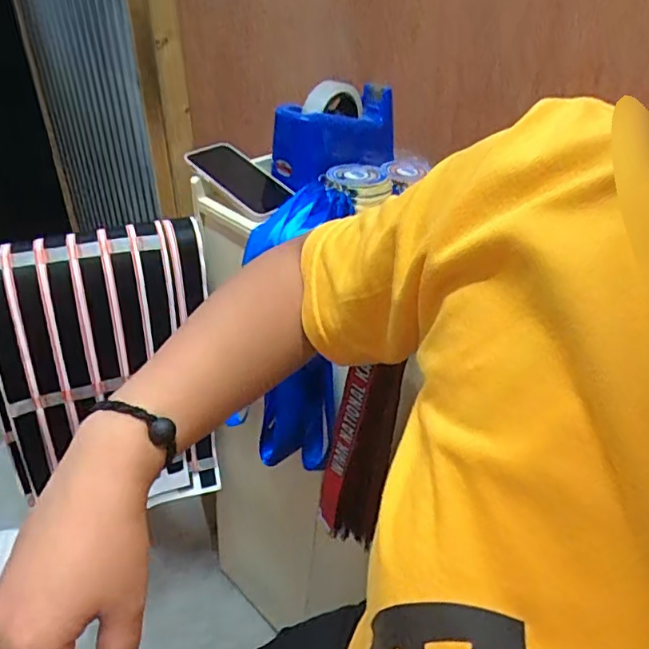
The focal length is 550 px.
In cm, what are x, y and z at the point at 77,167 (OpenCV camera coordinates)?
(-90.6, -57.5, 203.2)

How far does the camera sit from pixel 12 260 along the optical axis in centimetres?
62.5

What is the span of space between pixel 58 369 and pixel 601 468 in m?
0.650

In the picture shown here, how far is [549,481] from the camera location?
18.7 centimetres

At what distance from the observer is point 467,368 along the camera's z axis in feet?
0.735

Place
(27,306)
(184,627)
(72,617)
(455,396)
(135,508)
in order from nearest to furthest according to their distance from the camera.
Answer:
(455,396) → (72,617) → (135,508) → (27,306) → (184,627)

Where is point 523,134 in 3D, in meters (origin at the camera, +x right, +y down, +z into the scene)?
(0.083, -0.079, 0.232)

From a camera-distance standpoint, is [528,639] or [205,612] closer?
[528,639]

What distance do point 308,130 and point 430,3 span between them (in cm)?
31.8

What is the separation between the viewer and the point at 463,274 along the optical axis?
0.774ft

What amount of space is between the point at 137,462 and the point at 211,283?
51.2cm

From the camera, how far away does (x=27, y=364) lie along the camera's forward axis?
657 mm

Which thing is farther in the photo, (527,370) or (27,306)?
(27,306)

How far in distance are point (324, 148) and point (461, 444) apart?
59.6cm

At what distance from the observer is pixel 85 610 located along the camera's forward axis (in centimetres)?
26.9

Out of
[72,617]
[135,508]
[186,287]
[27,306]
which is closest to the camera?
[72,617]

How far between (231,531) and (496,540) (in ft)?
2.876

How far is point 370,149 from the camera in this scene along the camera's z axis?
0.811 m

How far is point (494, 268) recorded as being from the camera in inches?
8.76

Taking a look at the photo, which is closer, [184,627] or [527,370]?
[527,370]

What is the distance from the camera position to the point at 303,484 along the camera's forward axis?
98.9cm

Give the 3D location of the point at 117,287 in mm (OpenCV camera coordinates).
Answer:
(-257, -46, 689)

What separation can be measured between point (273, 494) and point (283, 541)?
11.5 centimetres
